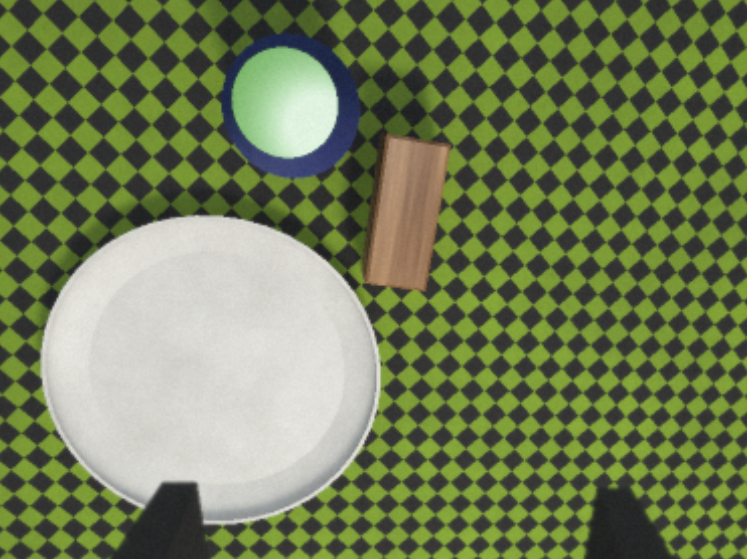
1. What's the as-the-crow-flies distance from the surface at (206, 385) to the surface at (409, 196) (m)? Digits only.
0.140
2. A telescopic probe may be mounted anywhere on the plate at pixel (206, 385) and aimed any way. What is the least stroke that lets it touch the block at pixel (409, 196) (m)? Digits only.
0.009
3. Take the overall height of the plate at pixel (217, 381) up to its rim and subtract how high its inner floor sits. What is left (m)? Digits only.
0.010
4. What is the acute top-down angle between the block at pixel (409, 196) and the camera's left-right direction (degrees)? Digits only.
82
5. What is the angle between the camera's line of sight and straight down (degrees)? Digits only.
13
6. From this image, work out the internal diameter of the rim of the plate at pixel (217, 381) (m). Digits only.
0.154
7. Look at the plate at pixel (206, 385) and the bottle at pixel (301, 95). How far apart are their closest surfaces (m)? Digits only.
0.028
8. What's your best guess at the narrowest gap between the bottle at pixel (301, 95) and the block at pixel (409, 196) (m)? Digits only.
0.014
